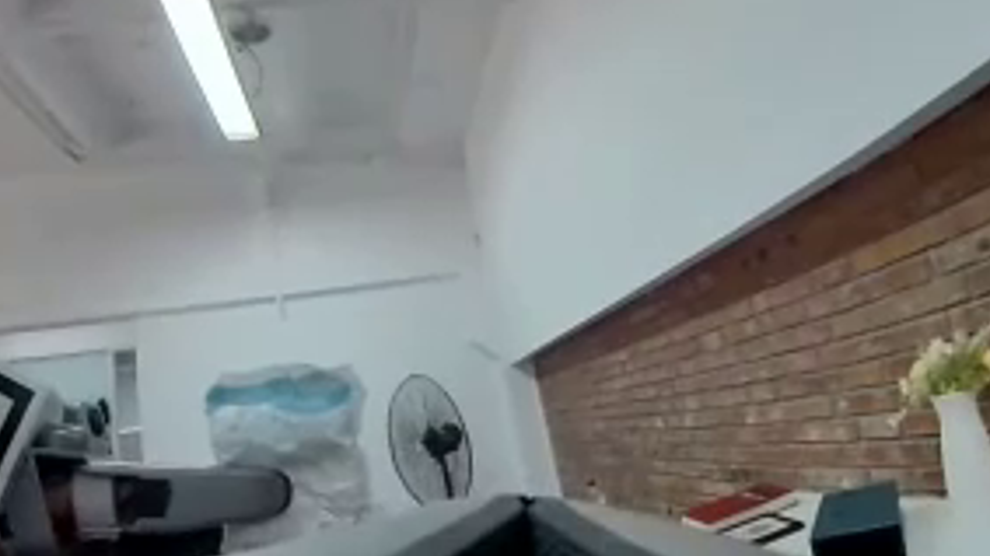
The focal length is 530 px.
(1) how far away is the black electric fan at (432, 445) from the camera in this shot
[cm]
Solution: Estimated at 283.1 cm.
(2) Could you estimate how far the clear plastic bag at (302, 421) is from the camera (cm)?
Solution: About 27.6 cm.
